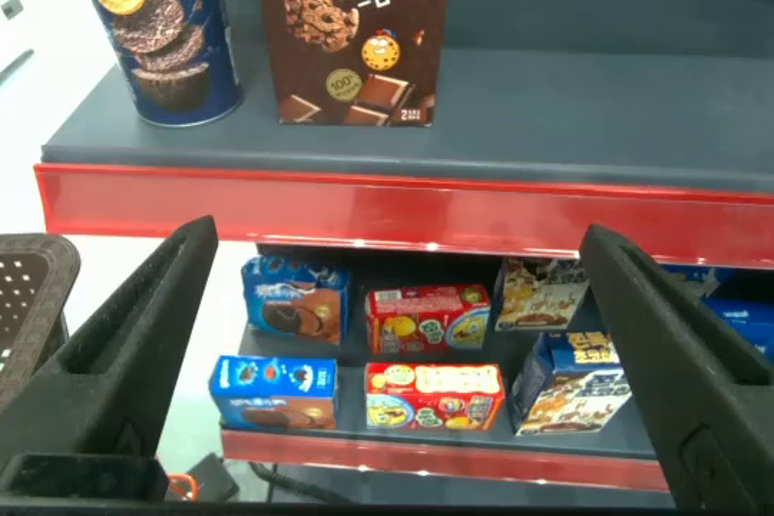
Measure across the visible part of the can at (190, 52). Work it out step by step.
Actual size ≈ 5.5 cm
Edges: (122, 67), (229, 45)
Size in pixels = √((229 - 122)² + (67 - 45)²) = 109 px
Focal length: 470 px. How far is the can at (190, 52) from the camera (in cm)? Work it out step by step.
Distance = focal length × actual size / size in pixels = 470 × 5.5 / 109 = 23.7 cm
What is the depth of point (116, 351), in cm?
8.6
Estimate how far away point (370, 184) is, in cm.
24.0
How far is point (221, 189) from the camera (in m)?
0.25
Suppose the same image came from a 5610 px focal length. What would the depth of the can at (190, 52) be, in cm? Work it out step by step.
Distance = focal length × actual size / size in pixels = 5610 × 5.5 / 109 = 283.1 cm
